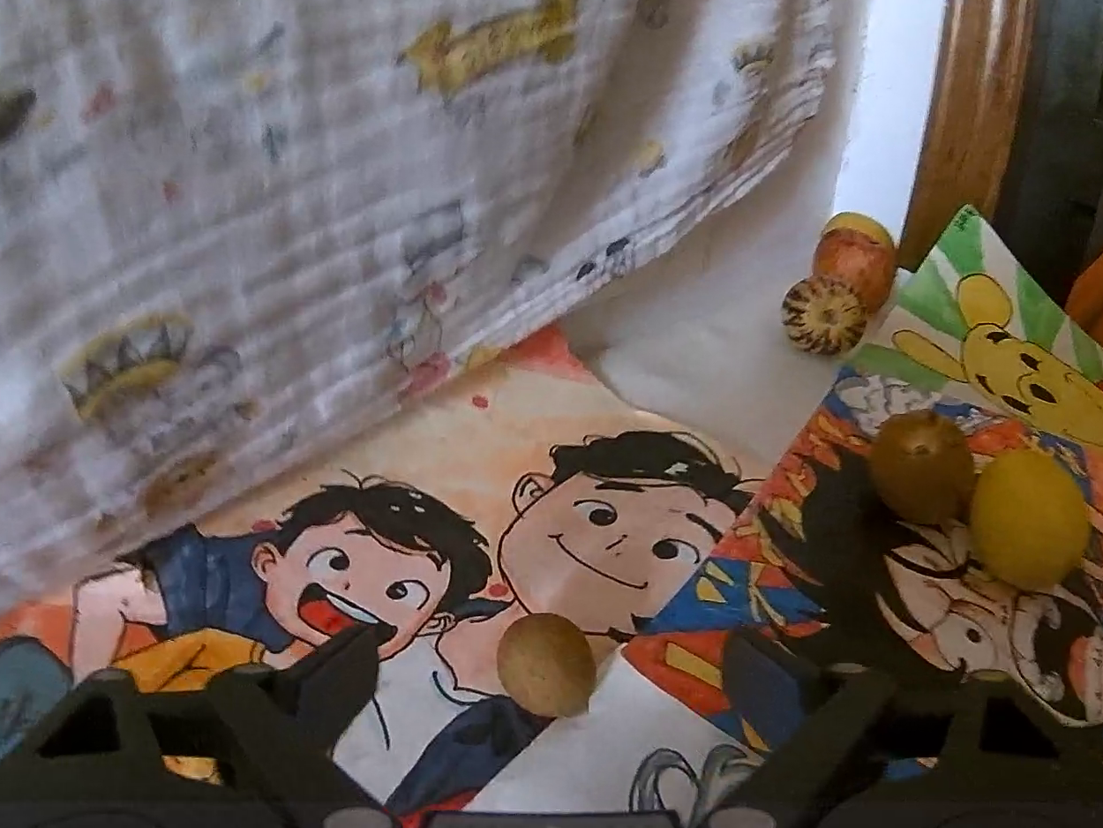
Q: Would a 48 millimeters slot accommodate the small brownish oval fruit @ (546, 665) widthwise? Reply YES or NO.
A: YES
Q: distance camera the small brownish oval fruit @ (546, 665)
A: 17.2 centimeters
